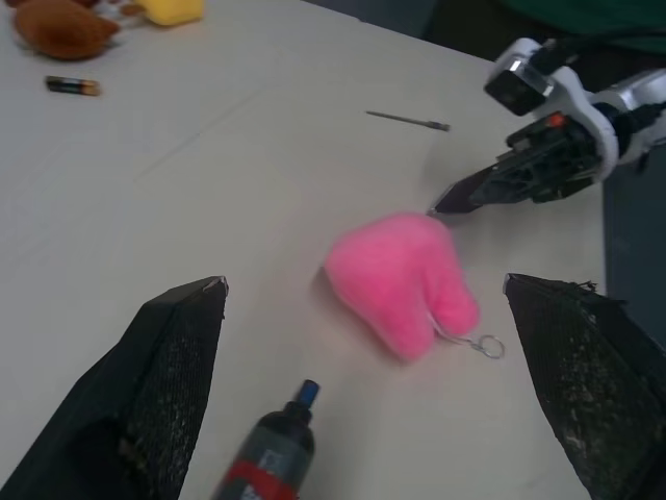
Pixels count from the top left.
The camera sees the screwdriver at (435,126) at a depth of 0.466 metres.
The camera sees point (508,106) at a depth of 0.302 metres.
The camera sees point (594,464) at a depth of 0.070 metres.
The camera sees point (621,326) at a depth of 0.068 metres.
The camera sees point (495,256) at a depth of 0.335 metres.
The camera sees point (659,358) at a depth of 0.062 metres.
